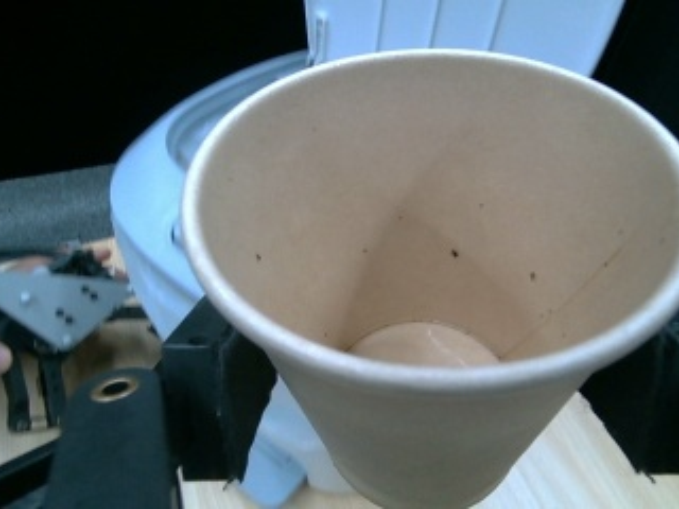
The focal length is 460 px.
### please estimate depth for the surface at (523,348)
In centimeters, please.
12.2cm.

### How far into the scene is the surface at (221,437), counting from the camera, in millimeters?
73mm.

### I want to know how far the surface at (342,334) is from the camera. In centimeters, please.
14.6cm.

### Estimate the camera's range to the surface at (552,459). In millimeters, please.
365mm.

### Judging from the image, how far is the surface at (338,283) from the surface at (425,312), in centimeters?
4.5cm.

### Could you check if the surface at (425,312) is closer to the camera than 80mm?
No.

